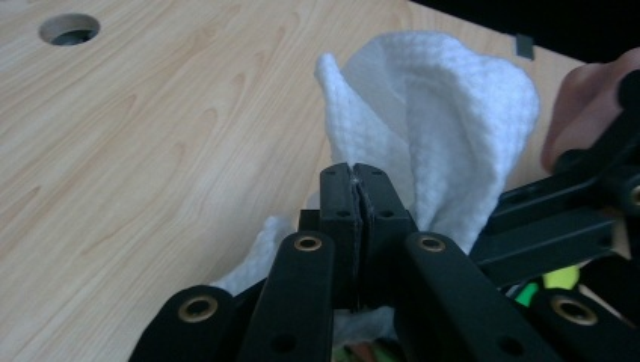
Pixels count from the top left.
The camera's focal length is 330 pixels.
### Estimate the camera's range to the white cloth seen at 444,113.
10.0 cm

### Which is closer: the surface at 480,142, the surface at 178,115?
the surface at 480,142

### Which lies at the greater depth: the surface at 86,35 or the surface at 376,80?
the surface at 86,35

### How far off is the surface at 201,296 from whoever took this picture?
5.9 cm

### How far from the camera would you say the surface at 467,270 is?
6.2 cm

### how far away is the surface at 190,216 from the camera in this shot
22.1 cm

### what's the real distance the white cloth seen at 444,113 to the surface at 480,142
1.4 cm

